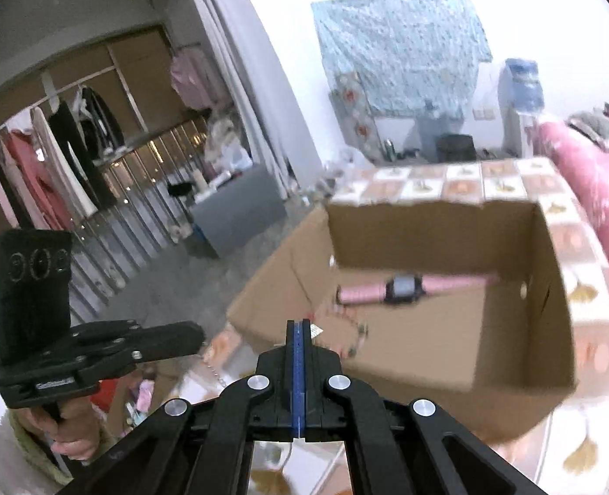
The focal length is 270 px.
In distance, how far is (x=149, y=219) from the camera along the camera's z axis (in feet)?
7.372

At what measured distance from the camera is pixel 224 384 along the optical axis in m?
0.309

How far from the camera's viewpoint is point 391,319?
0.306 meters

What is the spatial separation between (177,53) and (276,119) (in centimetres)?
151.0

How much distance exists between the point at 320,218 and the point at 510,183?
0.431 metres

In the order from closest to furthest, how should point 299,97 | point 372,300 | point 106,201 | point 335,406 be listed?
point 335,406, point 372,300, point 106,201, point 299,97

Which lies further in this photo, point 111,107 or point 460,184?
point 111,107

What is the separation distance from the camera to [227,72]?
1554mm

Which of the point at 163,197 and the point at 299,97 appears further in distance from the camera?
the point at 163,197

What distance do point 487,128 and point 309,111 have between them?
4.496 feet

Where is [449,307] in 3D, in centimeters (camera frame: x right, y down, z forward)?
(17.5, 7.0, 28.5)

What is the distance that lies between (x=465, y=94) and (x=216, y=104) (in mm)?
2051

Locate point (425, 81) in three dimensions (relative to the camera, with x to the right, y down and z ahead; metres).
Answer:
(0.907, -1.264, 1.588)

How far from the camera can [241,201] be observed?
1623mm

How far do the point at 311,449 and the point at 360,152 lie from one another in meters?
2.015

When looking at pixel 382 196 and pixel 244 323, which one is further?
pixel 382 196

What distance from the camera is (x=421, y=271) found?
348 millimetres

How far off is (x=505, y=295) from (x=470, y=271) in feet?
0.204

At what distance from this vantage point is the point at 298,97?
1.672 meters

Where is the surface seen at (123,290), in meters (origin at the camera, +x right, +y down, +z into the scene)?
(-1.588, 0.358, 1.941)

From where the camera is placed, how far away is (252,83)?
5.249 ft

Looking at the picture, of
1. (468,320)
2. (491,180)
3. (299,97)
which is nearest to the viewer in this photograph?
(468,320)

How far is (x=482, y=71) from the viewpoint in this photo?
50.98 inches
